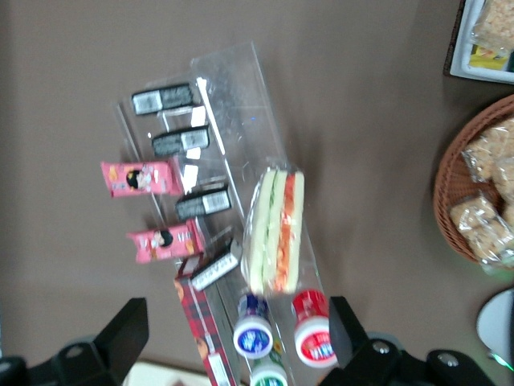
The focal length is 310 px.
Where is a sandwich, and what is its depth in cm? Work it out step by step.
Position in the image: (271, 256)
Opposite edges: (247, 230), (300, 234)
Apparent size = √((300 - 247)² + (234 - 230)²) = 53 px
Actual size ≈ 5.9 cm
Depth = focal length · actual size / apparent size = 310 · 5.9 / 53 = 34.5 cm
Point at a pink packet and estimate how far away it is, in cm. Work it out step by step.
Position in the image: (148, 177)
Opposite edges: (105, 179), (178, 178)
Apparent size = √((178 - 105)² + (179 - 178)²) = 73 px
Actual size ≈ 11.4 cm
Depth = focal length · actual size / apparent size = 310 · 11.4 / 73 = 48.4 cm
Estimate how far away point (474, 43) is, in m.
0.441
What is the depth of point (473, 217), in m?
0.492
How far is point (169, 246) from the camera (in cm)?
50.2
